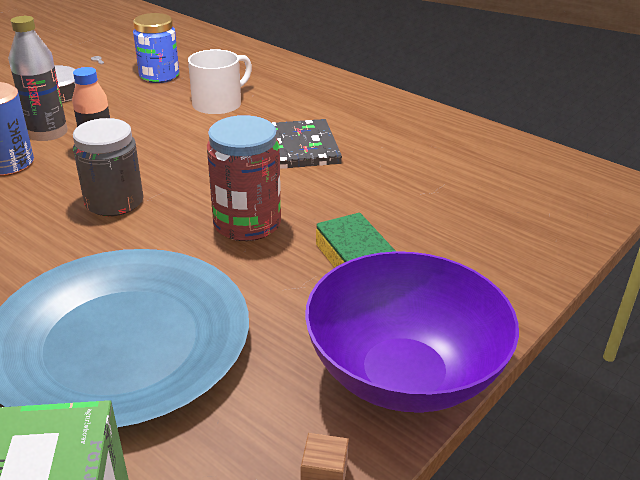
- Say whether the plate seen at (x=121, y=333) sits closer to the lens than the bottle seen at (x=36, y=82) does. Yes or no?
- yes
- Quick one: depth of the point at (x=213, y=311)?
- about 76.8 cm
- Is the camera closer to the jar seen at (x=244, y=177) than to the point at (x=533, y=404)? Yes or no?
- yes
- Which is closer to the camera if you compare the point at (x=361, y=296) and the point at (x=86, y=25)?
- the point at (x=361, y=296)
